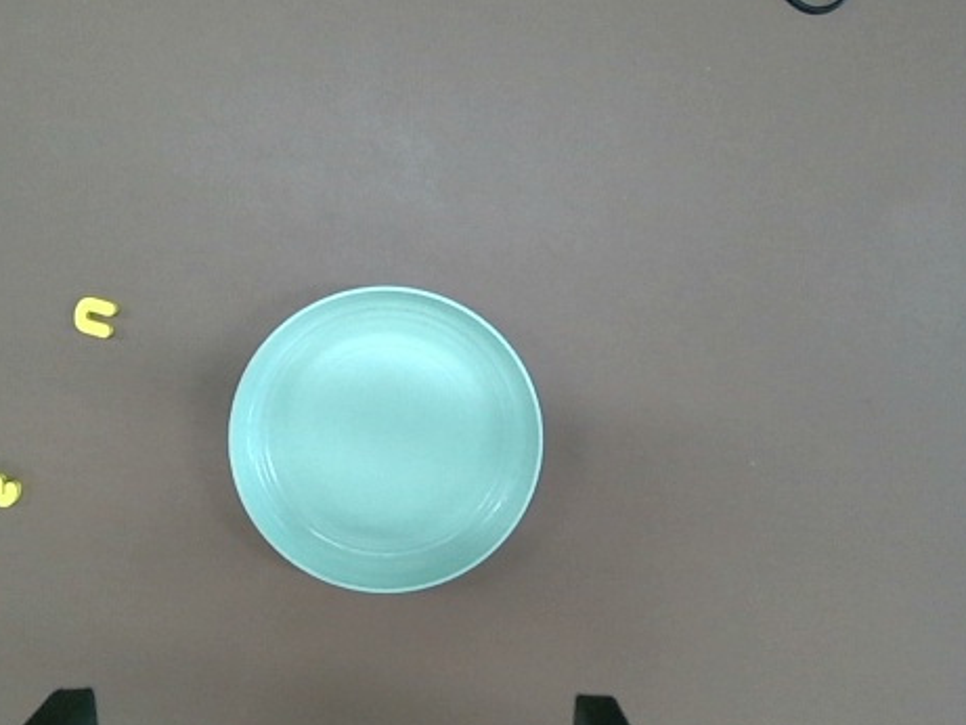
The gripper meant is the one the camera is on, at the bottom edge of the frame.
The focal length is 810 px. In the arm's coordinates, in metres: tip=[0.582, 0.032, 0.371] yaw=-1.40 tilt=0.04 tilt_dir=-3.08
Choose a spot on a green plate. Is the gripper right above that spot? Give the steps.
Green plate: at (386, 438)
Where the gripper would land: (377, 421)
Offset right in the picture: about 0.006 m
Offset up in the picture: about -0.012 m
Picture right, in the arm's axes = (cos(yaw), sin(yaw)) = (cos(-1.40), sin(-1.40)) = (0.170, -0.985)
Picture up, in the arm's axes = (-sin(yaw), cos(yaw)) = (0.985, 0.170)
Move = offset right * picture right + offset up * picture up = 0.006 * (0.170, -0.985) + (-0.012) * (0.985, 0.170) = (-0.011, -0.008) m
New position = tip + move = (0.582, 0.032) + (-0.011, -0.008) = (0.571, 0.024) m
Distance to move = sqrt((-0.011)^2 + (-0.008)^2) = 0.014 m
Lined up (within 0.02 m)? 0.014 < 0.02, so yes
